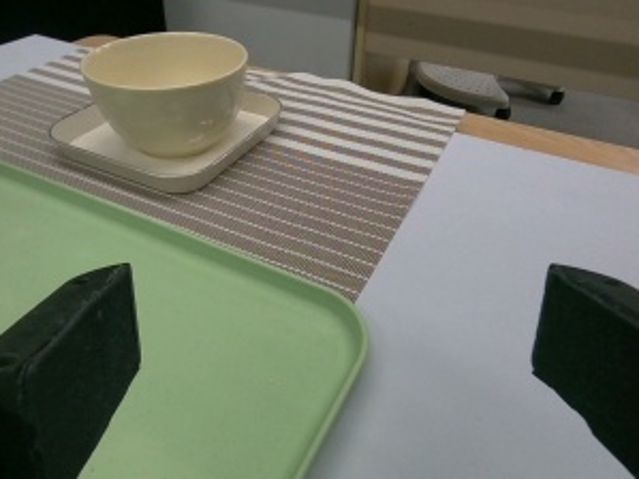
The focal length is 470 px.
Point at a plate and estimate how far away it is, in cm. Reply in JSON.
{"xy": [92, 144], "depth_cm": 37.7}
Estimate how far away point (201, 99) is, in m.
0.315
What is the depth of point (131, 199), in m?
0.322
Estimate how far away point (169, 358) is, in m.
0.222
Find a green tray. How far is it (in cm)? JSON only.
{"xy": [255, 336], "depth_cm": 23.3}
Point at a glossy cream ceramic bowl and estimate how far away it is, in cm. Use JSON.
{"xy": [146, 69], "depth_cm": 38.7}
